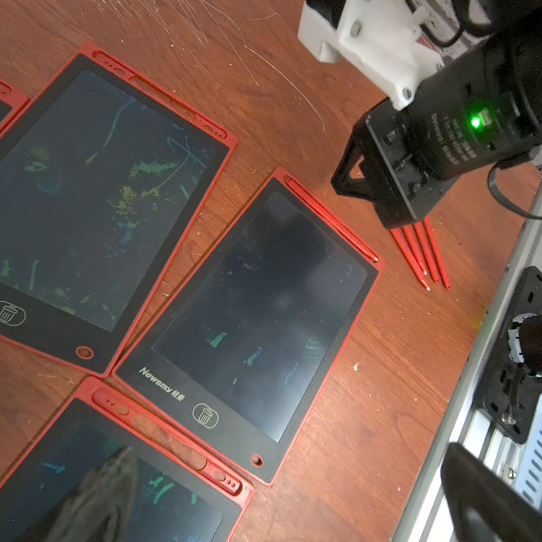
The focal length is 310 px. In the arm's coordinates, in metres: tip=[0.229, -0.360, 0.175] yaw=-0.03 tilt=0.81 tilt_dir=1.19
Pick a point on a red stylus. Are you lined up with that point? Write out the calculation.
Red stylus: at (329, 217)
Where the gripper would land if lowered straight down: (223, 405)
Error right in the image ~ 0.095 m
Error up in the image ~ 0.161 m
Image right, in the arm's axes = (cos(yaw), sin(yaw)) = (cos(-0.03), sin(-0.03)) = (1.000, -0.030)
Image up, in the arm's axes = (-sin(yaw), cos(yaw)) = (0.030, 1.000)
Move = error right * image right + error up * image up = 0.095 * (1.000, -0.030) + 0.161 * (0.030, 1.000) = (0.100, 0.158) m
Target = tip + move = (0.229, -0.360) + (0.100, 0.158) = (0.329, -0.202) m
Distance to move = sqrt(0.100**2 + 0.158**2) = 0.187 m
Lined up (within 0.02 m)? 0.187 >= 0.02, so no
